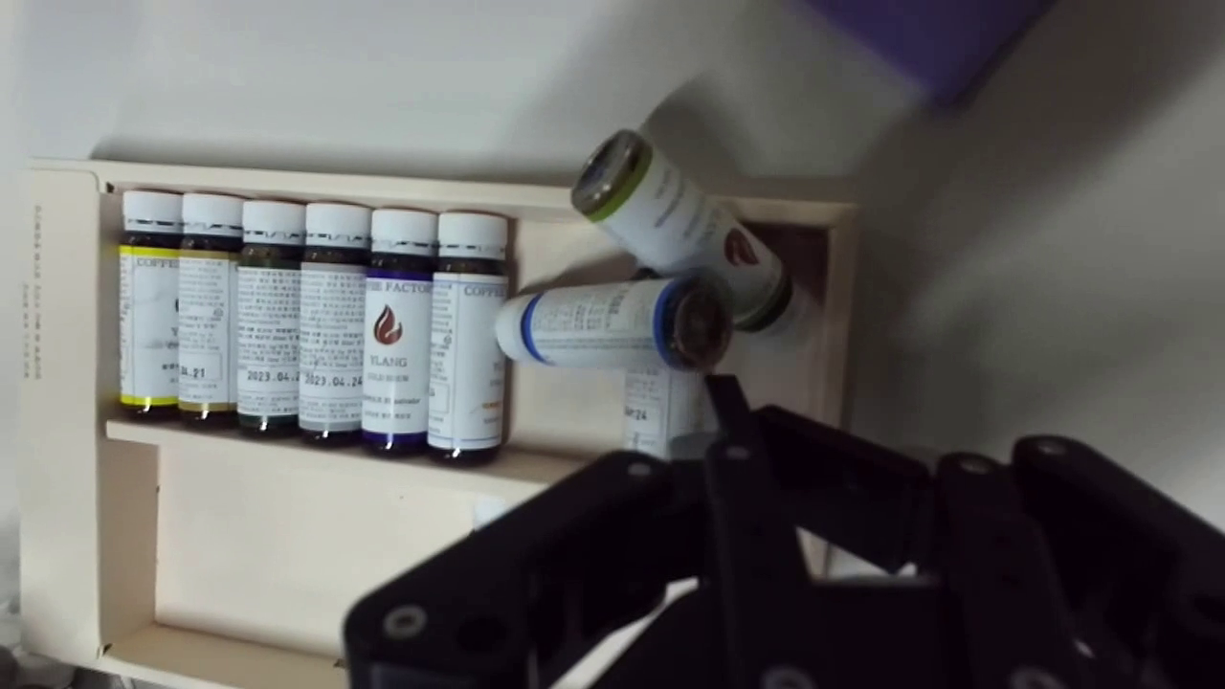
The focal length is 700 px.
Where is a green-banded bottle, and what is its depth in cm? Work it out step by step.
Pixel: (689, 225)
Opposite edges: (655, 272), (715, 200)
Span in the image = √((715 − 655)² + (272 − 200)²) = 94 px
Real span ≈ 2.2 cm
Distance from the camera = focal length × real span / span in the image = 700 × 2.2 / 94 = 16.4 cm
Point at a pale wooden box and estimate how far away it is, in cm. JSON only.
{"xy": [67, 412], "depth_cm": 24.4}
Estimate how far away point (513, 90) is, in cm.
23.0
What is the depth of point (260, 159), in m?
0.25
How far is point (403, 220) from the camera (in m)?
0.22
